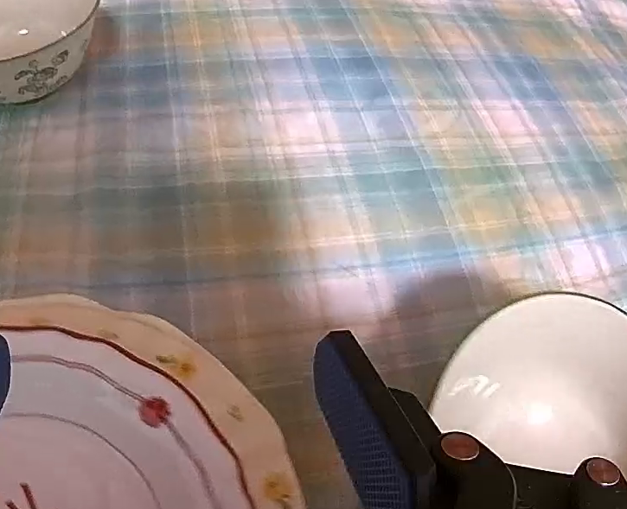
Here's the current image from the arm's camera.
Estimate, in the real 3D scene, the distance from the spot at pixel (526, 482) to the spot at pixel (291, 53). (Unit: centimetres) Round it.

approximately 37 centimetres

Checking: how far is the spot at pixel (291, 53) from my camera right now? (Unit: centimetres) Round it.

approximately 39 centimetres

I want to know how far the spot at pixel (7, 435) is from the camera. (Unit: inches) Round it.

approximately 7 inches

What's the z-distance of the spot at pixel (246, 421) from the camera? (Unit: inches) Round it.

approximately 8 inches

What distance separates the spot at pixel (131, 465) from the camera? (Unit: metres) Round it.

approximately 0.19 metres

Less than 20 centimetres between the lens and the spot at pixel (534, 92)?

no

